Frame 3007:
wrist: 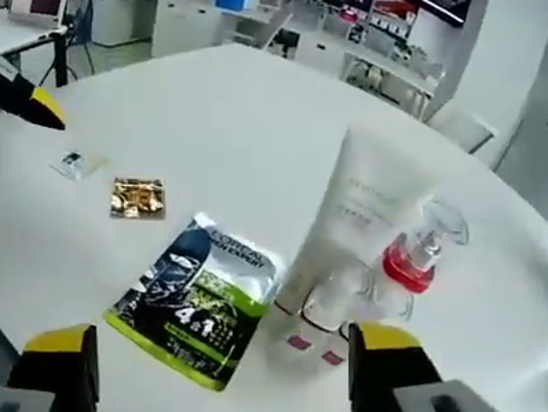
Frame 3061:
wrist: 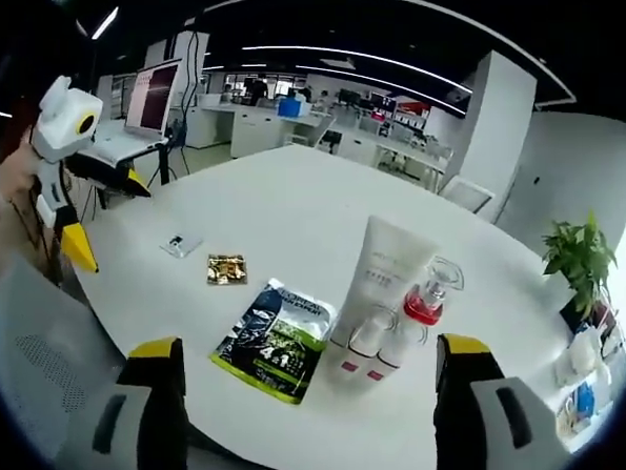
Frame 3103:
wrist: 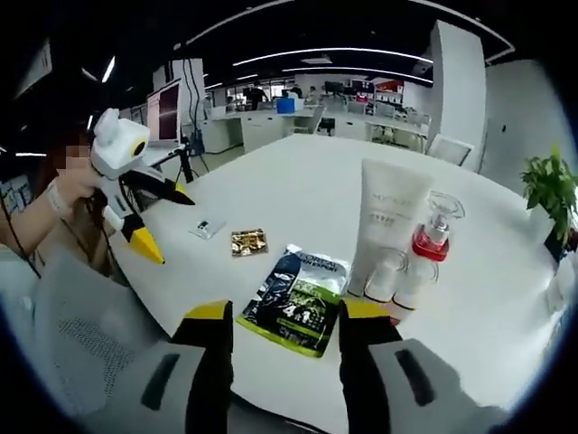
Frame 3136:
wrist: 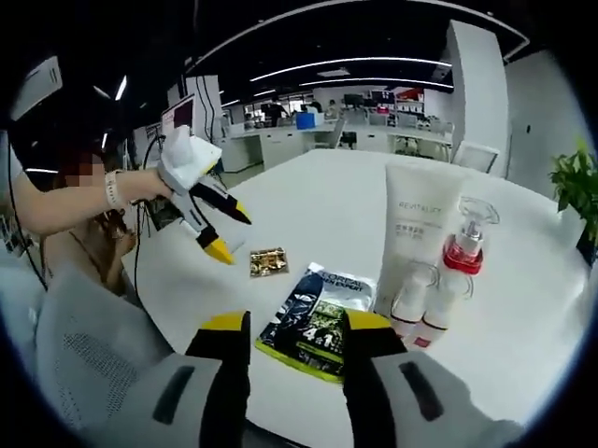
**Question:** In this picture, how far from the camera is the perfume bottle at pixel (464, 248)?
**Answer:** 110 millimeters

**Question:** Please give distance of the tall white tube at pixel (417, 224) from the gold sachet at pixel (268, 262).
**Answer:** 256 millimeters

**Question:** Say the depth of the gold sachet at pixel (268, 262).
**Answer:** 331 millimeters

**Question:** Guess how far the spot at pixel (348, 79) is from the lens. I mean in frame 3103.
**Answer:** 3944 millimeters

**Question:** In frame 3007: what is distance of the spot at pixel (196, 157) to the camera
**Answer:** 402 millimeters

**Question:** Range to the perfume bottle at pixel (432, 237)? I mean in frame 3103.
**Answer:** 129 millimeters

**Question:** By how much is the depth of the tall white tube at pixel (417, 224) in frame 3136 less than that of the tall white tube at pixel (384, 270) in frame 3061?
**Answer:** 48 millimeters

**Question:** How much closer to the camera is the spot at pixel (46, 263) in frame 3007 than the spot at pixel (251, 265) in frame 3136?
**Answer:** 117 millimeters

